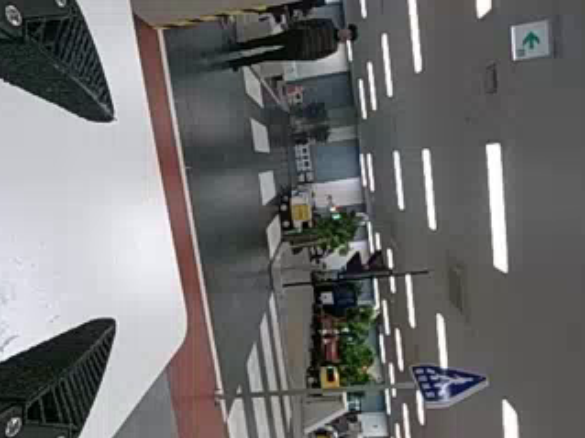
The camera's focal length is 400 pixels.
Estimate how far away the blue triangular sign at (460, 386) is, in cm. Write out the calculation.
Physical size ≈ 45.4 cm
Edges: (417, 386), (486, 386)
Apparent size = 486 - 417 = 69 px
Depth = focal length * physical size / apparent size = 400 * 45.4 / 69 = 263.2 cm
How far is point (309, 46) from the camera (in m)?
5.064
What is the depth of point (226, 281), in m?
3.945
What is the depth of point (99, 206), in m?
0.416
